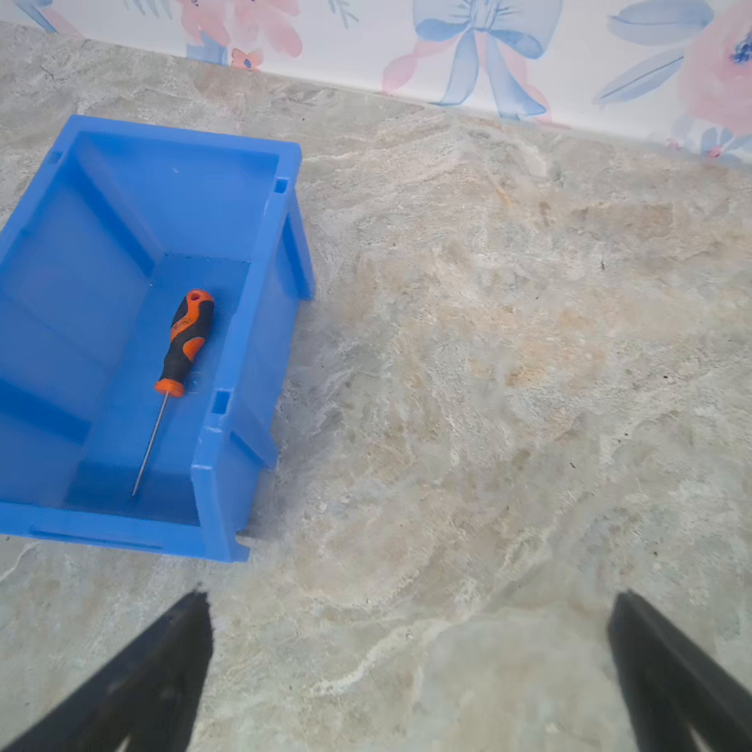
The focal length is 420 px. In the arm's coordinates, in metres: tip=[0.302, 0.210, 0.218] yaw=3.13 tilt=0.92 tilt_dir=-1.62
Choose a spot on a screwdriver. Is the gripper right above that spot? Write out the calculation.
Screwdriver: at (195, 314)
Going straight down, the gripper lands at: (398, 601)
Gap right in the image ~ -0.157 m
Gap up in the image ~ 0.185 m
Image right, in the arm's axes = (cos(yaw), sin(yaw)) = (cos(3.13), sin(3.13)) = (-1.000, 0.012)
Image up, in the arm's axes = (-sin(yaw), cos(yaw)) = (-0.012, -1.000)
Move = gap right * image right + gap up * image up = -0.157 * (-1.000, 0.012) + 0.185 * (-0.012, -1.000) = (0.155, -0.187) m
Target = tip + move = (0.302, 0.210) + (0.155, -0.187) = (0.457, 0.023) m
Distance to move = sqrt(0.155**2 + (-0.187)**2) = 0.243 m
Lined up (within 0.02 m)? 0.243 >= 0.02, so no
